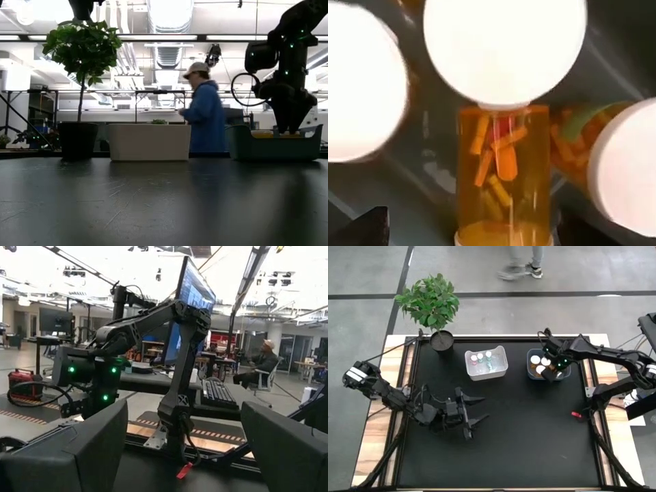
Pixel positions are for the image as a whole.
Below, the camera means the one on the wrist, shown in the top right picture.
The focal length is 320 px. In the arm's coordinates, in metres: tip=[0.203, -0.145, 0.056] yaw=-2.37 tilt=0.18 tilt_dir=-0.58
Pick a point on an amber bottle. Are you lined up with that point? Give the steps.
Amber bottle: at (503, 180)
Spot straight below the gripper: (477, 197)
Offset right in the picture ≈ 0.010 m
Offset up in the picture ≈ 0.008 m
Picture right, in the arm's axes = (cos(yaw), sin(yaw)) = (cos(-2.37), sin(-2.37)) = (-0.717, -0.697)
Picture up, in the arm's axes = (-sin(yaw), cos(yaw)) = (0.697, -0.717)
Move = offset right × picture right + offset up × picture up = 0.010 × (-0.717, -0.697) + 0.008 × (0.697, -0.717) = (-0.002, -0.013) m
Target = tip + move = (0.203, -0.145) + (-0.002, -0.013) = (0.201, -0.158) m
Distance to move = √((-0.002)² + (-0.013)²) = 0.013 m
Lined up (within 0.02 m)? 0.013 < 0.02, so yes
